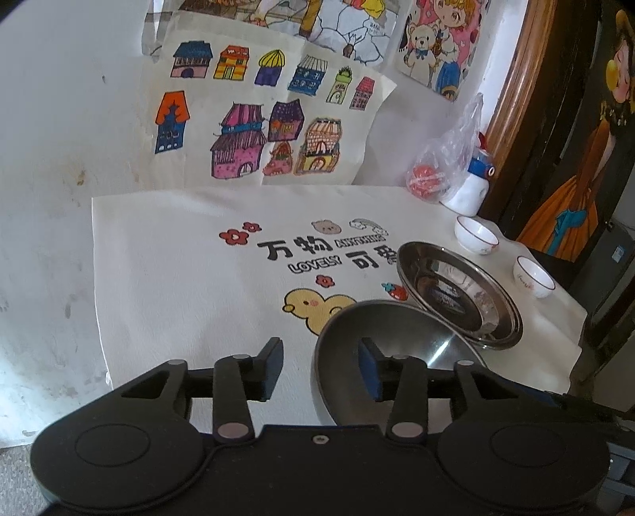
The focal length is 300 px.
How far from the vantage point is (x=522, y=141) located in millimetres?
598

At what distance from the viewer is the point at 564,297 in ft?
1.510

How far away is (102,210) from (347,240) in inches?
12.10

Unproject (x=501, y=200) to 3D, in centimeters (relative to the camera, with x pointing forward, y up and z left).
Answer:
(74.6, 21.7, -54.2)

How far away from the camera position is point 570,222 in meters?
0.894

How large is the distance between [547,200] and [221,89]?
1053mm

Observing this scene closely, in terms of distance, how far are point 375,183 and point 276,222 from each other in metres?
0.322

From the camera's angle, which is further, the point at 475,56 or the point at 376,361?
the point at 475,56

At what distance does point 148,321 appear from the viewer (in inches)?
7.68

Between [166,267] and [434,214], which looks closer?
[166,267]

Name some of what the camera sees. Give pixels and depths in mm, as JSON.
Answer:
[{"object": "yellow duck", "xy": [314, 308], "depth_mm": 260}]

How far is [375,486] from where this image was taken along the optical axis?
1.69 inches

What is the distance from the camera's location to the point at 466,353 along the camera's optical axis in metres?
0.184

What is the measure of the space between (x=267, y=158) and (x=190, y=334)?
12.15 inches

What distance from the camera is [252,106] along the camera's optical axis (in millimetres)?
348

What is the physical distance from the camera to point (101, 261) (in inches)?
8.77

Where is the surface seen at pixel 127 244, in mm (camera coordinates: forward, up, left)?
(250, 29, 191)

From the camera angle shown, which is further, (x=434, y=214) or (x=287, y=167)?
(x=434, y=214)
